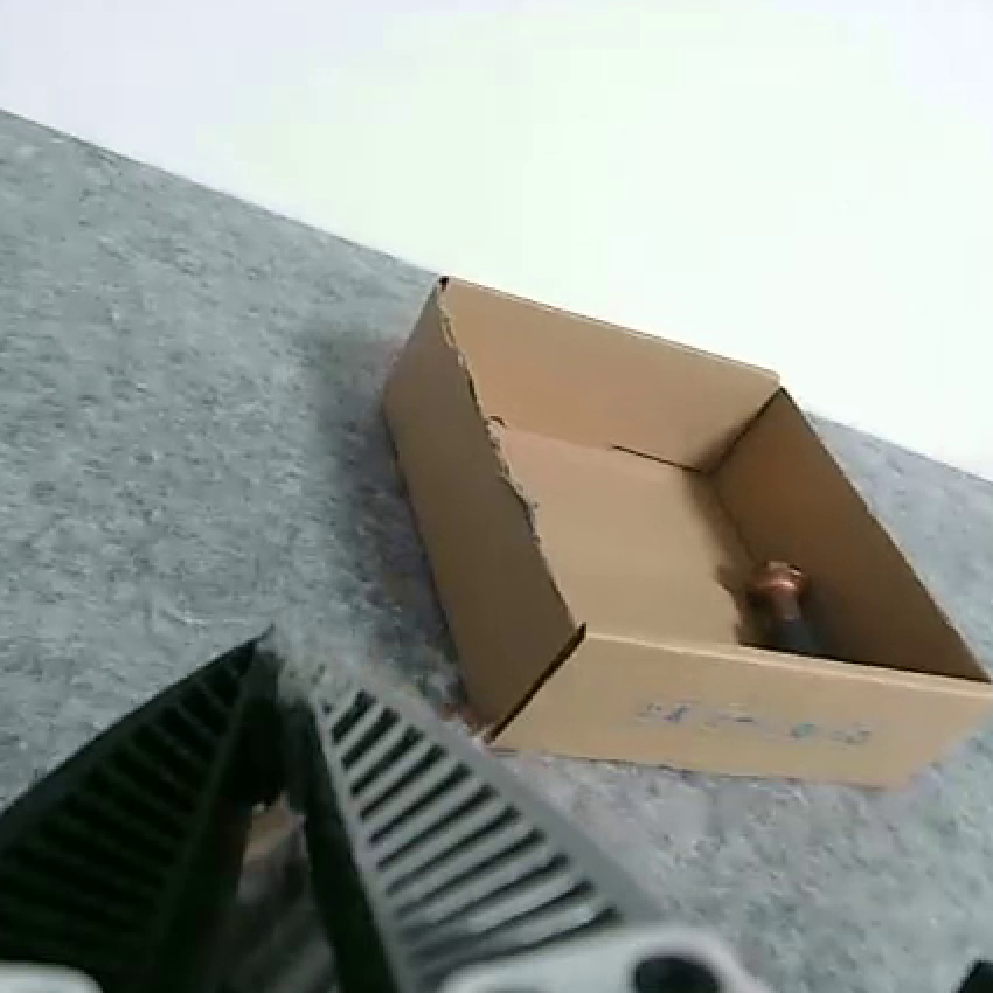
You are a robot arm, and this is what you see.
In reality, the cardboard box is 179 mm wide.
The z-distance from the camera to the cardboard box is 387 mm.
